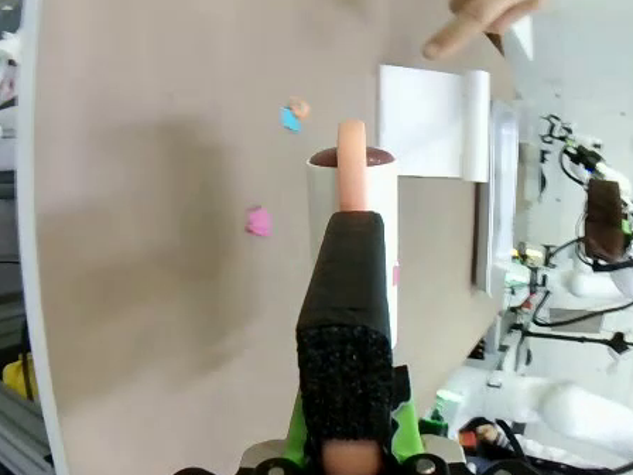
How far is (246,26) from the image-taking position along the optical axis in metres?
0.29

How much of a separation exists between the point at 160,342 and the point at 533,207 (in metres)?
3.67

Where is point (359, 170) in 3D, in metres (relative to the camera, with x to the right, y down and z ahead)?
(0.014, -0.021, 0.160)

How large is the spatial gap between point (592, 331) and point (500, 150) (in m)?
2.04

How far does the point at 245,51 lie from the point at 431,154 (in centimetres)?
24.4

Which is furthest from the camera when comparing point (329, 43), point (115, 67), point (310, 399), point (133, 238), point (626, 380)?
point (626, 380)

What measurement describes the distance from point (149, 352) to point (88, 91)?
0.420ft

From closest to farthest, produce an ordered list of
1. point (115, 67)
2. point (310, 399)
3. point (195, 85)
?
point (310, 399) → point (115, 67) → point (195, 85)

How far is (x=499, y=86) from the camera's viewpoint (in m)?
1.00

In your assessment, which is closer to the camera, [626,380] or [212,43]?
[212,43]

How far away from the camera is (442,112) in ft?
1.56

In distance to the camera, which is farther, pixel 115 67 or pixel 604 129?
pixel 604 129

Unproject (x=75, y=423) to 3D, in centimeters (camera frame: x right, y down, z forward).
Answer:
(-10.7, 8.2, 20.0)

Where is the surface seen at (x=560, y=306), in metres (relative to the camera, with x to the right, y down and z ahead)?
(1.200, 0.334, 2.320)

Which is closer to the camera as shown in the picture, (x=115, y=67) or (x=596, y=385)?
(x=115, y=67)

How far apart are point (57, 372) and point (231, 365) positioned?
0.12m

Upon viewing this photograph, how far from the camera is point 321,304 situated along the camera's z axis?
0.337 feet

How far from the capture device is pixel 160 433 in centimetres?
24.9

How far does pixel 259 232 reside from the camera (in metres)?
0.32

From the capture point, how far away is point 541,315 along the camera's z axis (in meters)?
2.45

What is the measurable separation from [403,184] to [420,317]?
0.594 ft

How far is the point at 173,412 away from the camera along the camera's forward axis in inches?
10.16

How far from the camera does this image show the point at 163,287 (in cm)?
24.8
